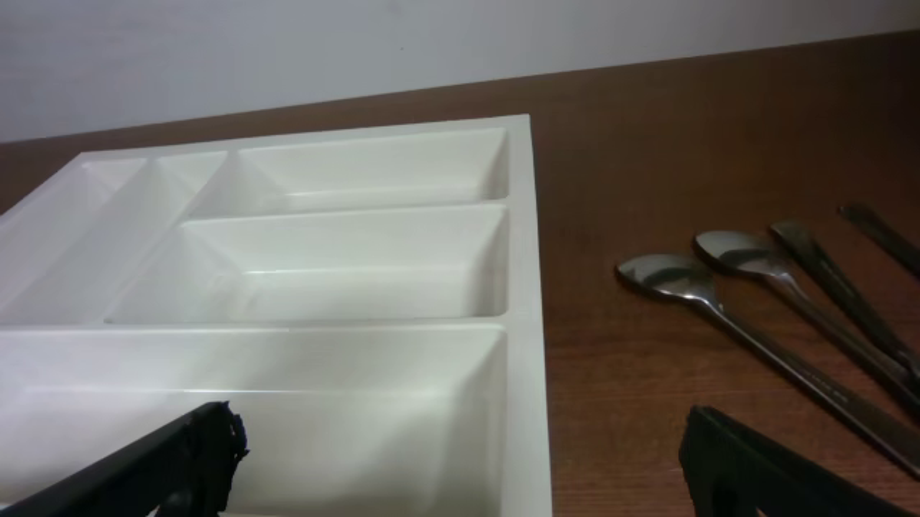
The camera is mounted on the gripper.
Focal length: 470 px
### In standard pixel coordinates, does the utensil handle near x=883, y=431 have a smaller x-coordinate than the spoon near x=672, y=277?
no

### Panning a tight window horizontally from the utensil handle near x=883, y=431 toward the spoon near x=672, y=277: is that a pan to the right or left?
left

